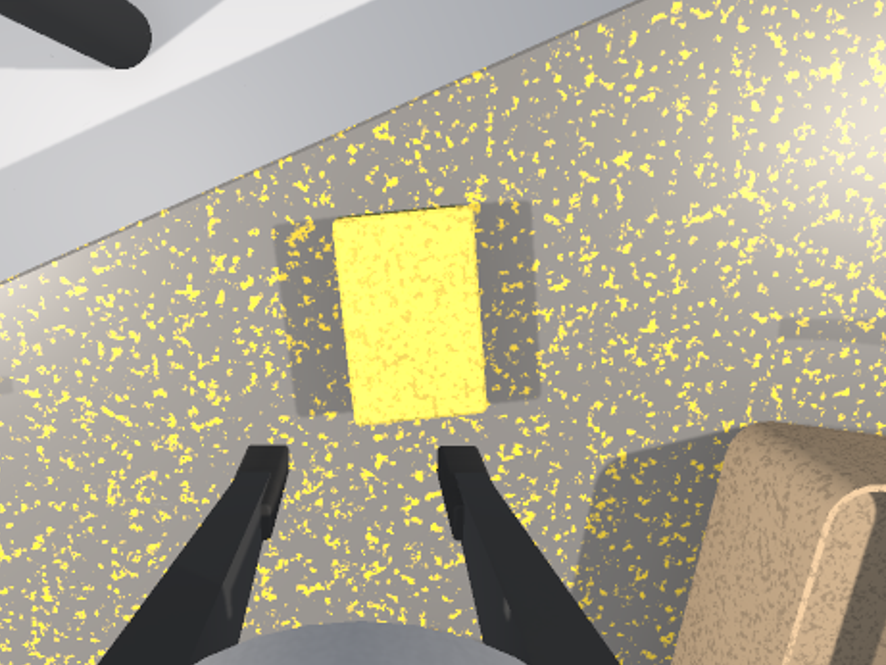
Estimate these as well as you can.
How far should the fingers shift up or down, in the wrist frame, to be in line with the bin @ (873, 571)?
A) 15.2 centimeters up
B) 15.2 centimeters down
B
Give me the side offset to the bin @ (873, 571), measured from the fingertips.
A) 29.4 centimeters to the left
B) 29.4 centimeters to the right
B
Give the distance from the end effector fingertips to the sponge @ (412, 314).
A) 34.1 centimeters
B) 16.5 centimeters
B
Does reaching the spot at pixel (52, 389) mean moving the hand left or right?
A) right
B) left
B
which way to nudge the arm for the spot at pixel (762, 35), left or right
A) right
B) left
A
